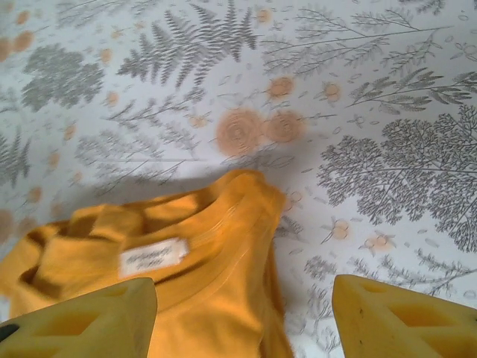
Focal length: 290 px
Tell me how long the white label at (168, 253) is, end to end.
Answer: 0.046 m
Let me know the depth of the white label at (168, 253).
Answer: 0.194 m
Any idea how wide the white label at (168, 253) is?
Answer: 0.017 m
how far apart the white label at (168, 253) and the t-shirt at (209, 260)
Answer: 0.029 m
